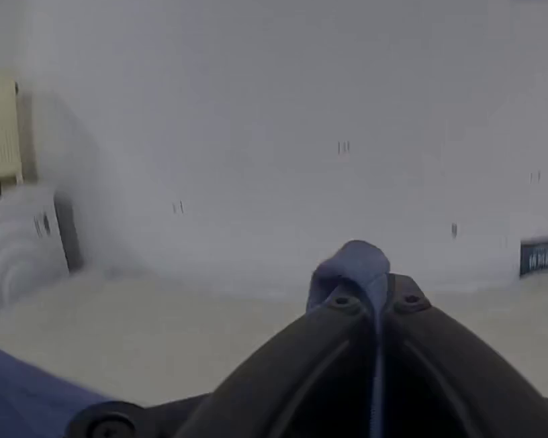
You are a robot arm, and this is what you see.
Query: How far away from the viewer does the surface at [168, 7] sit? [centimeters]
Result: 125.6
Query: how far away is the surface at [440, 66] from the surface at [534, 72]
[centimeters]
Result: 30.7
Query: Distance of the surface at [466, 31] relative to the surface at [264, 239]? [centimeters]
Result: 96.5
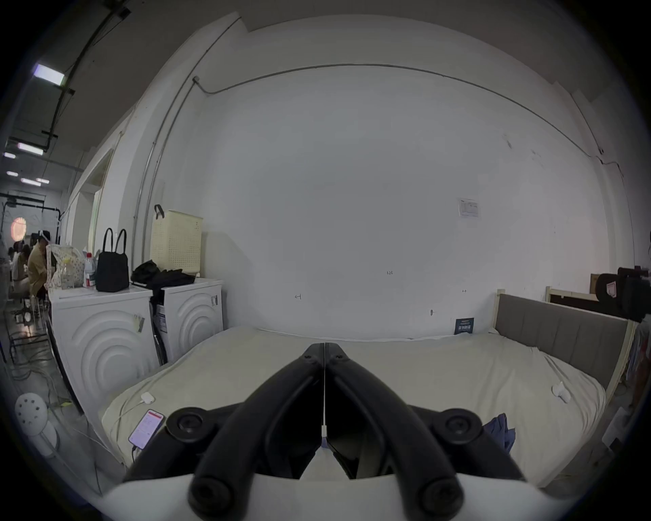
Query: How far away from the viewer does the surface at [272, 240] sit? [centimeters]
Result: 141.9
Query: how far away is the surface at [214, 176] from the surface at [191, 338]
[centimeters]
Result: 143.6
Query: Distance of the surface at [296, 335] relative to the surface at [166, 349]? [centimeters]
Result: 87.5
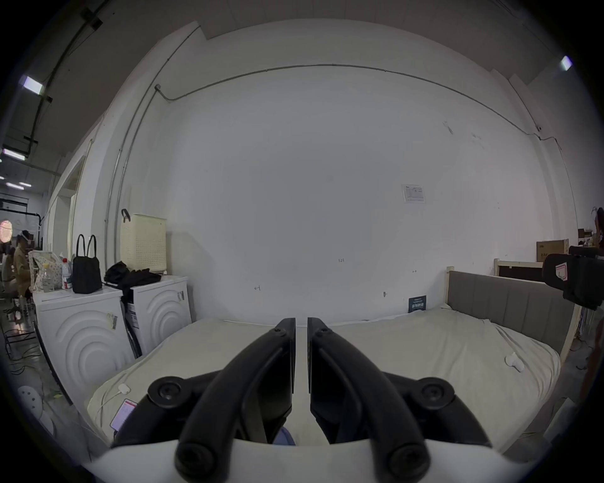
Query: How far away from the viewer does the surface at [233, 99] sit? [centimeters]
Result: 146.1
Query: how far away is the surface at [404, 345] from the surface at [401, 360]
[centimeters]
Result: 14.7
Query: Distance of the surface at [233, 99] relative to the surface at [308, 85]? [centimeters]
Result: 82.8
